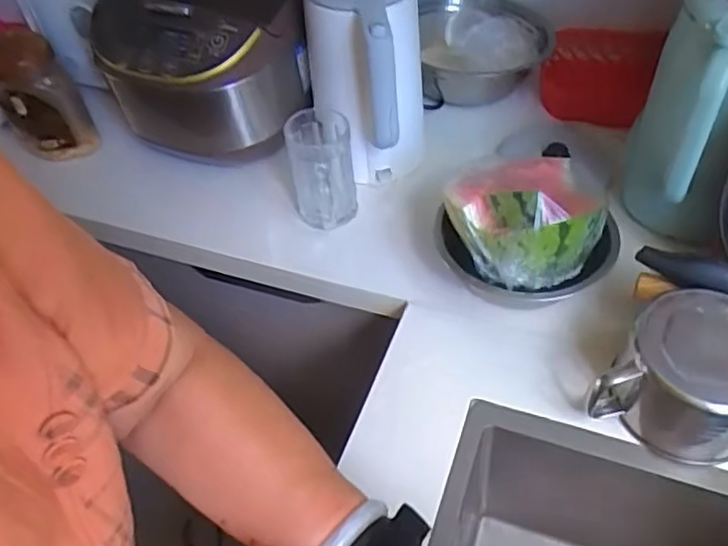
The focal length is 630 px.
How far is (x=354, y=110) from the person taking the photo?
0.754 metres

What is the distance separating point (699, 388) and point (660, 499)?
138mm

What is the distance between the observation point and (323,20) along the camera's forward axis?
693 millimetres

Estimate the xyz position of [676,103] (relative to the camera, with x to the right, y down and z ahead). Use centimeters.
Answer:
(32.1, -17.4, 63.1)

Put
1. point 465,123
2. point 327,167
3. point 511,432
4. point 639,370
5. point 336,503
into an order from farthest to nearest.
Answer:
point 465,123 → point 327,167 → point 511,432 → point 639,370 → point 336,503

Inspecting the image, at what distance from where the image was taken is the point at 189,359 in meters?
0.376

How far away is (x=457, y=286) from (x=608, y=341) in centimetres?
17.3

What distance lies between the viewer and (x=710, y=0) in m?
0.578

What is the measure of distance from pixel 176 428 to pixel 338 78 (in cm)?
49.3

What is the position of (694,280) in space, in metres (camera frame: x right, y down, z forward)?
(0.321, 0.007, 0.598)

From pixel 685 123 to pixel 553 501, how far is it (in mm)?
409

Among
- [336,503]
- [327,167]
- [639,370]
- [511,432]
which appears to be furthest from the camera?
[327,167]

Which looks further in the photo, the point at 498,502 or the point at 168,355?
the point at 498,502

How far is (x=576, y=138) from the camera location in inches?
36.30

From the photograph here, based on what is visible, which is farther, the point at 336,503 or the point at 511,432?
the point at 511,432

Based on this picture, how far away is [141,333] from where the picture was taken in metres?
0.340

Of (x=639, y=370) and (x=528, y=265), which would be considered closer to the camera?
(x=639, y=370)

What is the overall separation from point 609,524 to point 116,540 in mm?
518

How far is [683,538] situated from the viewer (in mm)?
630

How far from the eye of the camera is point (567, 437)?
0.590 meters

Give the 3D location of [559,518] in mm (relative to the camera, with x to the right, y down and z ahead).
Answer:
(215, 269, 689)

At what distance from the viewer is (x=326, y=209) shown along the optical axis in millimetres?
751

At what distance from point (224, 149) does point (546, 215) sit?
438 mm
